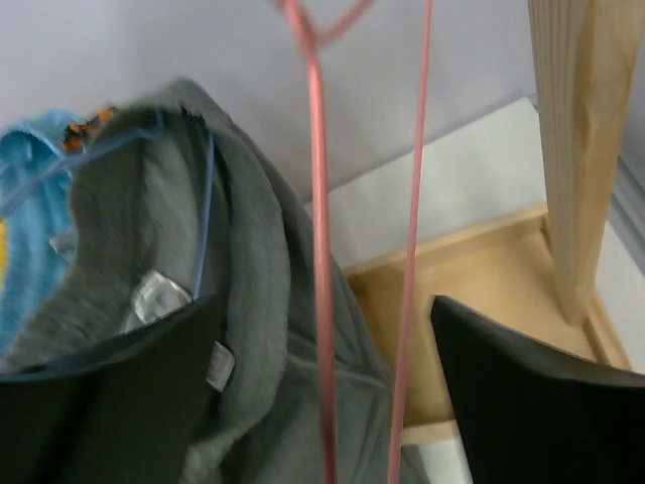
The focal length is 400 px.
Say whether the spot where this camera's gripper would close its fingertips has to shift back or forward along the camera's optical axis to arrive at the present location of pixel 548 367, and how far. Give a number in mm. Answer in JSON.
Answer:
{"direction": "back", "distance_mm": 73}

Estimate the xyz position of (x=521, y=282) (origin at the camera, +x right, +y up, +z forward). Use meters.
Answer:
(0.251, -0.051, 0.500)

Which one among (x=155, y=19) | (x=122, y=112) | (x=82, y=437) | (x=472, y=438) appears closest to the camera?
(x=82, y=437)

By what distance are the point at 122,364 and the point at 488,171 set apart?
0.605 meters

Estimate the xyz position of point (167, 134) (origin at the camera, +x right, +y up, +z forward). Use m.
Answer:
(-0.115, 0.078, 0.280)

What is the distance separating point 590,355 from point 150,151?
491 millimetres

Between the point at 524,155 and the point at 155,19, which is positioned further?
the point at 524,155

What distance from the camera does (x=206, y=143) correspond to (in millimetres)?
298

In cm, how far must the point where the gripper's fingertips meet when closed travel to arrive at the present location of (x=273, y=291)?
17.5

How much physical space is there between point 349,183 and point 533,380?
25.91 inches

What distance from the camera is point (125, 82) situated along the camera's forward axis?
0.471 meters

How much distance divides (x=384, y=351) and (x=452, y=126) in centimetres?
37.8

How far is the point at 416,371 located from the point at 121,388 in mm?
487

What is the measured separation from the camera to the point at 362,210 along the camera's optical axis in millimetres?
682

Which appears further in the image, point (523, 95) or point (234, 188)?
point (523, 95)

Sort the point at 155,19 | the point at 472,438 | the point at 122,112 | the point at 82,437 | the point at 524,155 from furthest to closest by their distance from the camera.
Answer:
the point at 524,155 > the point at 155,19 > the point at 122,112 > the point at 472,438 > the point at 82,437

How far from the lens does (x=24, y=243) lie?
30.8 centimetres

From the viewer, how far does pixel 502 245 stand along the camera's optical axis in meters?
0.528

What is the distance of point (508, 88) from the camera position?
1.934 feet

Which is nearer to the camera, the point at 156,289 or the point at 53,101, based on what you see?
the point at 156,289

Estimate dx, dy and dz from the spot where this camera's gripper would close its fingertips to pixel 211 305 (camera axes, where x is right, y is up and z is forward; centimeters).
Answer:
(-4.0, -0.5, -1.1)

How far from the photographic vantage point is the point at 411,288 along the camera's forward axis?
553 mm

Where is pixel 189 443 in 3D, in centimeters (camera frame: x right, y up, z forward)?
(-4.2, -6.2, 12.0)

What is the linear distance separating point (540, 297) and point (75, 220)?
49.4 cm

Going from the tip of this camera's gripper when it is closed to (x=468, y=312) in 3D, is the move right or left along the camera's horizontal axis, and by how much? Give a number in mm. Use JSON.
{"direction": "right", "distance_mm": 44}

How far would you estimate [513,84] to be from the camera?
58.5cm

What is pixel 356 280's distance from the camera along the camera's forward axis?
0.587 meters
